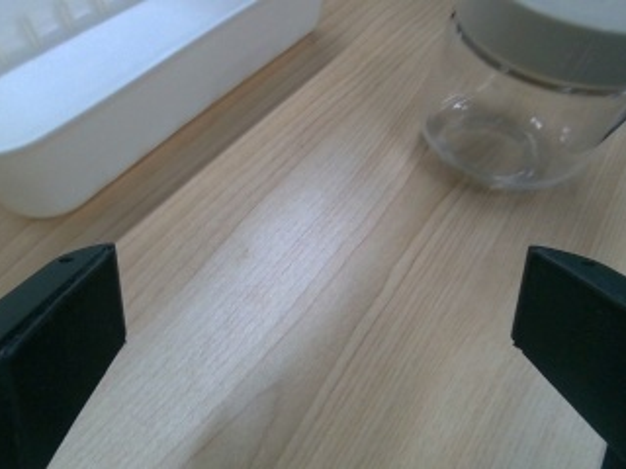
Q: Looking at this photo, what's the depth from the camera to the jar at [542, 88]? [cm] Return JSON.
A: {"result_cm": 15.3}
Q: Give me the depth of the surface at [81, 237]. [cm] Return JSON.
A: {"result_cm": 17.9}
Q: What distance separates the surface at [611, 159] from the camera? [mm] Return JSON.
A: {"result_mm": 231}
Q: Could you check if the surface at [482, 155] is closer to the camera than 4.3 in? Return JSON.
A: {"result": false}
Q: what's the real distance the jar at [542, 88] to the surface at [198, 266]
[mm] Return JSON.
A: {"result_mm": 145}
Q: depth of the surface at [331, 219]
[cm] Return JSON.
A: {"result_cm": 19.5}
